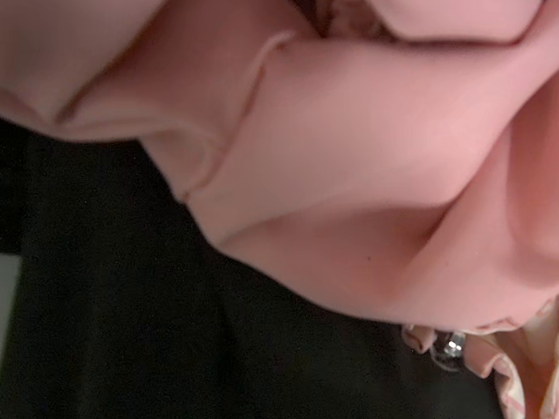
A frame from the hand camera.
Q1. Can you tell how far the surface at (33, 219) is from the camera?
(A) 8.5cm
(B) 12.6cm
A1. (A)

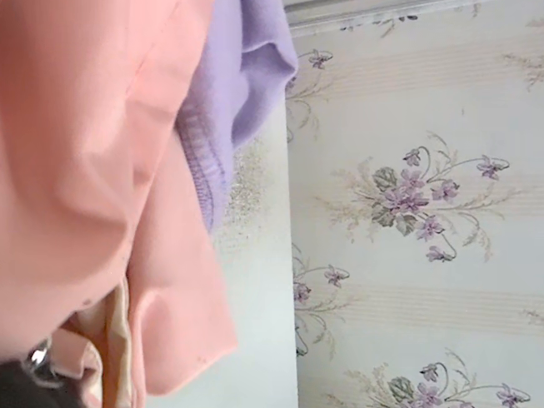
Q2. Can you tell how far the surface at (316, 308) is from the camera?
(A) 264.6cm
(B) 503.9cm
(C) 72.9cm
(D) 138.9cm
A2. (C)

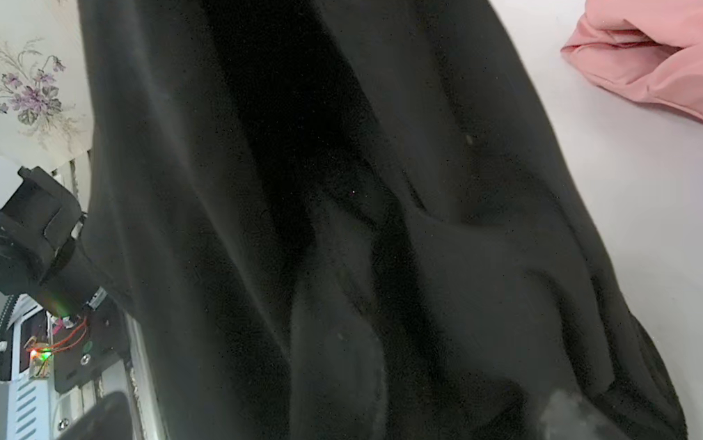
Q3. Can you tell how far the surface at (38, 115) is from the camera?
(A) 68.0cm
(B) 236.7cm
(C) 126.8cm
(D) 36.4cm
A3. (A)

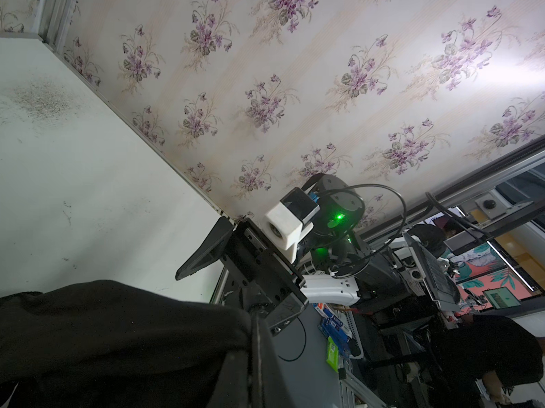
Q4. Can you tell how far the surface at (492, 208) is from the camera?
(A) 42.7cm
(B) 20.0cm
(C) 29.2cm
(D) 62.4cm
A4. (D)

